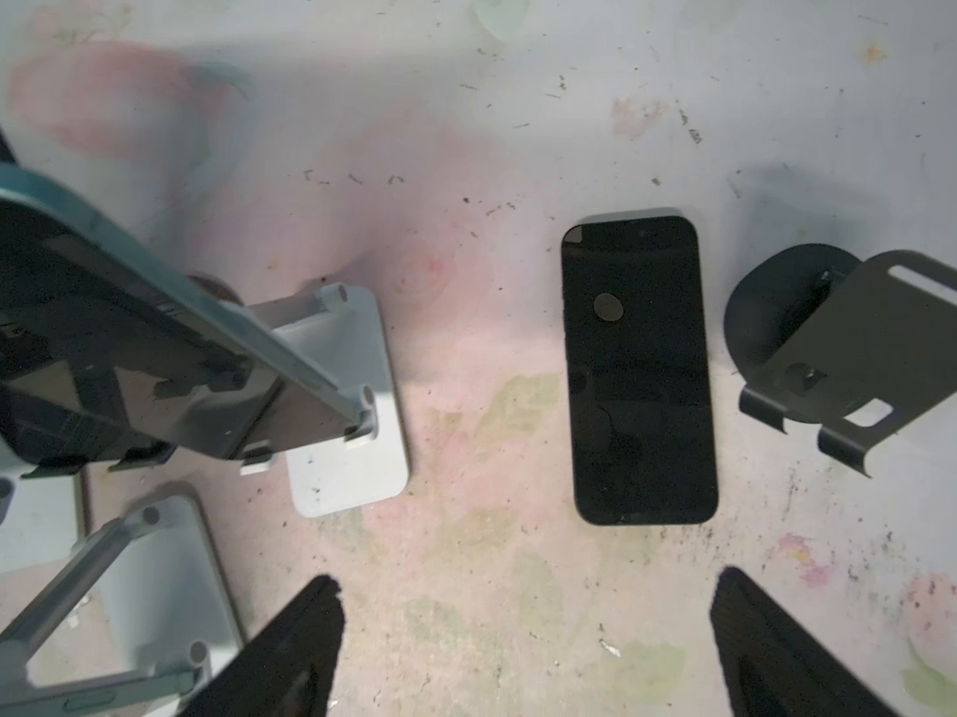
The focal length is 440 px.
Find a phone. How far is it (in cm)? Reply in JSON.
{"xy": [643, 439], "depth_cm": 22.7}
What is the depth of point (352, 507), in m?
0.247
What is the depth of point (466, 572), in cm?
23.6
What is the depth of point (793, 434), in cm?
22.7
